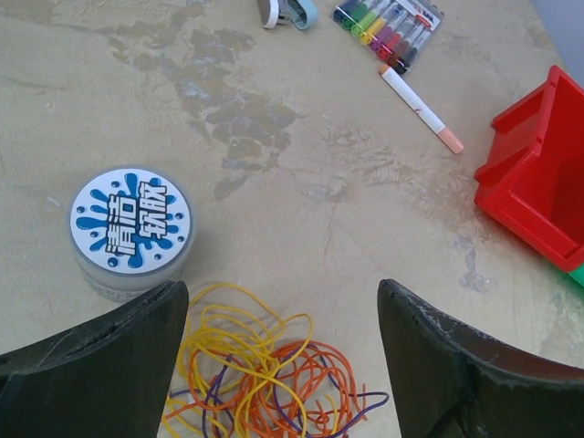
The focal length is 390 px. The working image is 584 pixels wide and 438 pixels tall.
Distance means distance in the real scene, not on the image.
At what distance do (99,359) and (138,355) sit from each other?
0.066 feet

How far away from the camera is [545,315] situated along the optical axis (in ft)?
1.265

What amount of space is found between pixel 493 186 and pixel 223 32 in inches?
11.46

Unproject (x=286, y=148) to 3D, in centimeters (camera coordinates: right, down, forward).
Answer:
(-0.5, -6.1, 34.2)

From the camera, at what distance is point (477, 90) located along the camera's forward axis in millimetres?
474

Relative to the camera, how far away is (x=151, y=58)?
32.4 centimetres

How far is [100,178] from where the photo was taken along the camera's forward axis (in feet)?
0.678

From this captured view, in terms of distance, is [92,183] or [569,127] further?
[569,127]

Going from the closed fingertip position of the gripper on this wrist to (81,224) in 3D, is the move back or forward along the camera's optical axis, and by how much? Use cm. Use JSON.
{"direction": "forward", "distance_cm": 4.8}

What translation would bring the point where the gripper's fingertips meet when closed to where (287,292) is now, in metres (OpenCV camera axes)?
(0.001, 0.029, 0.149)

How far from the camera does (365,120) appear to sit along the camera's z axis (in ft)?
1.270

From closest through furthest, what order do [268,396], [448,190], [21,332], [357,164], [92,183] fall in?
1. [92,183]
2. [21,332]
3. [268,396]
4. [357,164]
5. [448,190]

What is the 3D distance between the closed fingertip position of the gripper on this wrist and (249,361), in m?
0.141

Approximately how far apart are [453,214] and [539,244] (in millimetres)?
86

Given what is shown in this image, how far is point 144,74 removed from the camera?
317 millimetres

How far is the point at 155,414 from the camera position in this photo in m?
0.117

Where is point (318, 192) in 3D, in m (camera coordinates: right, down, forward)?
(0.022, -0.022, 0.337)

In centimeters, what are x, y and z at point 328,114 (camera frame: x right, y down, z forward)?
(3.5, -9.9, 37.3)

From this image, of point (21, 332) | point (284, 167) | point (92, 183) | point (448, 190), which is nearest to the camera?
point (92, 183)

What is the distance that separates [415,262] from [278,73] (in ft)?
0.705

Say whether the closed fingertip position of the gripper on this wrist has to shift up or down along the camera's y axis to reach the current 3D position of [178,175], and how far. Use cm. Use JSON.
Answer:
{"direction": "up", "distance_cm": 5.9}

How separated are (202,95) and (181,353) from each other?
205mm

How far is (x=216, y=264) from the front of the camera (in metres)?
0.285

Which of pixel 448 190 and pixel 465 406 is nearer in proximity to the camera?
pixel 465 406

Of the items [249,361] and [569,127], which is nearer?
[249,361]

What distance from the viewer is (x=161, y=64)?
1.069ft

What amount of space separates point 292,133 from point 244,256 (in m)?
0.123
